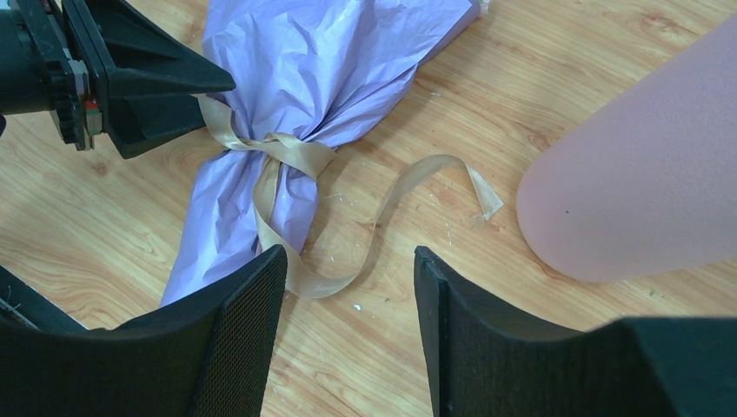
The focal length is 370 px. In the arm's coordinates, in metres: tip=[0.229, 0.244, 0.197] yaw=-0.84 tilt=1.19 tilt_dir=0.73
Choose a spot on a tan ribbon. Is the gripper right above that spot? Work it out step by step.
Tan ribbon: pixel (308, 156)
Where the gripper would land: (359, 296)
Offset right in the image ≈ -0.041 m
Offset up in the image ≈ 0.107 m
Image right, in the arm's axes = (cos(yaw), sin(yaw)) = (cos(-0.84), sin(-0.84)) = (0.667, -0.745)
Image up, in the arm's axes = (-sin(yaw), cos(yaw)) = (0.745, 0.667)
Move = offset right × image right + offset up × image up = -0.041 × (0.667, -0.745) + 0.107 × (0.745, 0.667) = (0.052, 0.102) m
Target = tip + move = (0.229, 0.244) + (0.052, 0.102) = (0.281, 0.346) m
Length of the move = √(0.052² + 0.102²) = 0.114 m
Lined up (within 0.02 m)? 0.114 ≥ 0.02, so no
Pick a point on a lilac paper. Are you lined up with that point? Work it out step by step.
Lilac paper: pixel (321, 58)
Where the gripper would land: (359, 296)
Offset right in the image ≈ -0.028 m
Offset up in the image ≈ 0.169 m
Image right, in the arm's axes = (cos(yaw), sin(yaw)) = (cos(-0.84), sin(-0.84)) = (0.667, -0.745)
Image up, in the arm's axes = (-sin(yaw), cos(yaw)) = (0.745, 0.667)
Move = offset right × image right + offset up × image up = -0.028 × (0.667, -0.745) + 0.169 × (0.745, 0.667) = (0.107, 0.134) m
Target = tip + move = (0.229, 0.244) + (0.107, 0.134) = (0.336, 0.378) m
Length of the move = √(0.107² + 0.134²) = 0.171 m
Lined up (within 0.02 m)? 0.171 ≥ 0.02, so no
